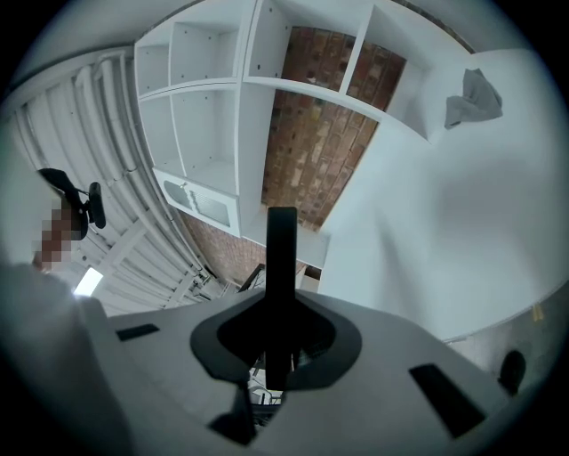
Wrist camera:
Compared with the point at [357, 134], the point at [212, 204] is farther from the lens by 12.2cm.
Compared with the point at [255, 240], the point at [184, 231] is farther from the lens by 109.2cm.
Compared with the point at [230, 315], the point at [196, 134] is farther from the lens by 43.2cm.
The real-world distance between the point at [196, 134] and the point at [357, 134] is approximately 70.3cm.
